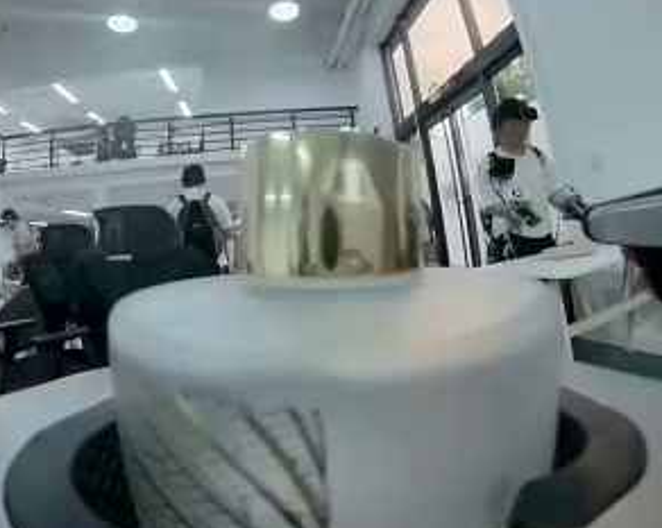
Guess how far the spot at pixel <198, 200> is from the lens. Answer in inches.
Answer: about 90.8 in
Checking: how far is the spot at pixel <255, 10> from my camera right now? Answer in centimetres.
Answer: about 484.0 cm
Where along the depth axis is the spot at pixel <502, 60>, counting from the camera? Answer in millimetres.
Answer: about 2865 mm
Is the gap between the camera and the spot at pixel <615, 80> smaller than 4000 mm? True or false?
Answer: true
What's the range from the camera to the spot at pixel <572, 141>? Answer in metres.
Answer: about 2.100 m
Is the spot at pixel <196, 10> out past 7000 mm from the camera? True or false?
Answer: false
